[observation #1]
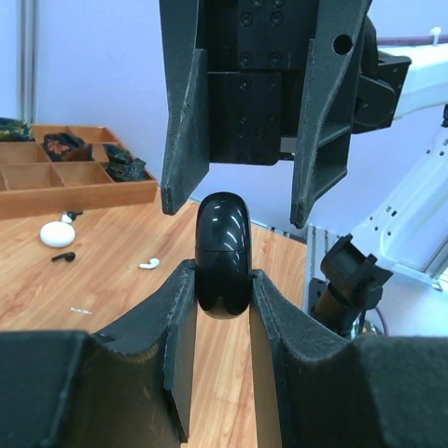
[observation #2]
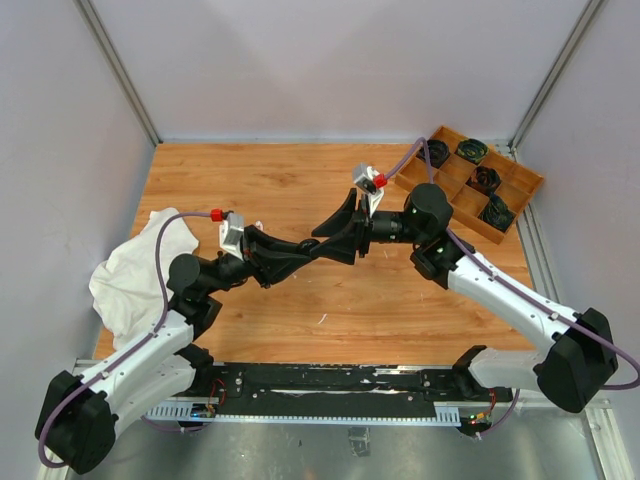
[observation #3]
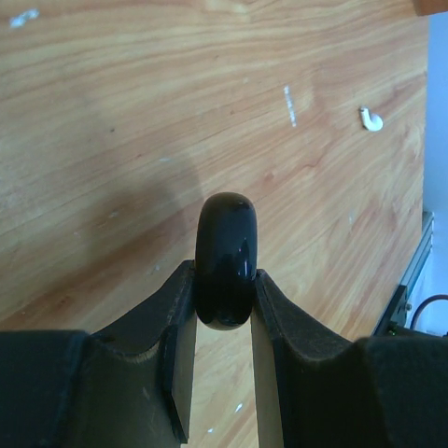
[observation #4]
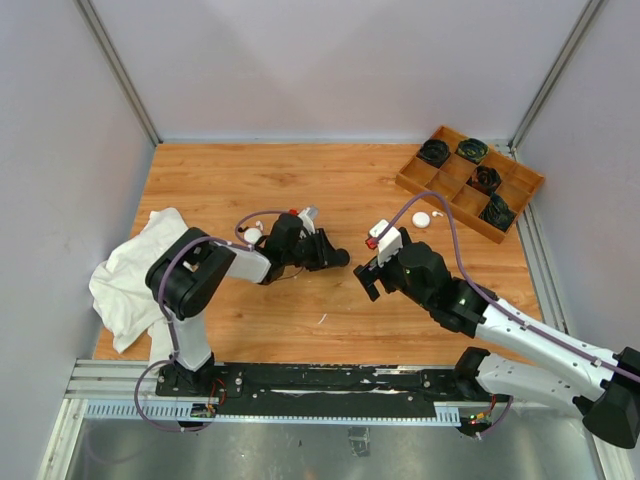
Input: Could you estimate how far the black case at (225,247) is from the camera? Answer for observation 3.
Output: 11.2 cm
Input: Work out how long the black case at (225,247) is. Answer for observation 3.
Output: 4.5 cm
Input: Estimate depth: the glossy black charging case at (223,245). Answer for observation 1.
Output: 12.2 cm
